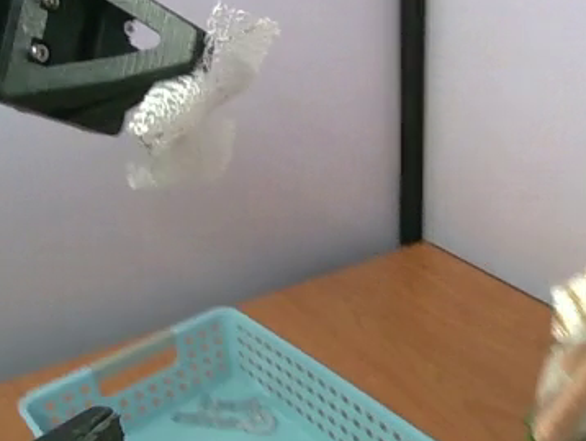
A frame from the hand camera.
- the point at (565,292)–the point at (500,238) distance (centimeters): 62.2
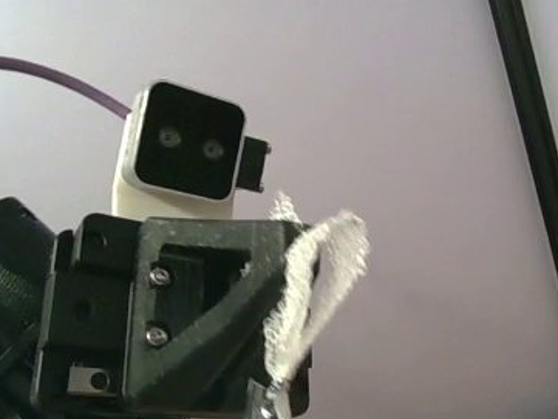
- the point at (501,169)–the point at (125,412) distance (centimeters): 71.4
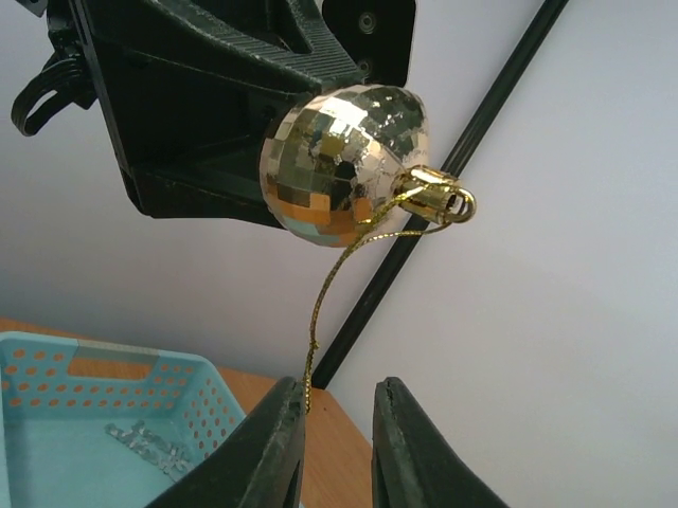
- the point at (542,368)–the point at (235,64) distance (centimeters): 62.9
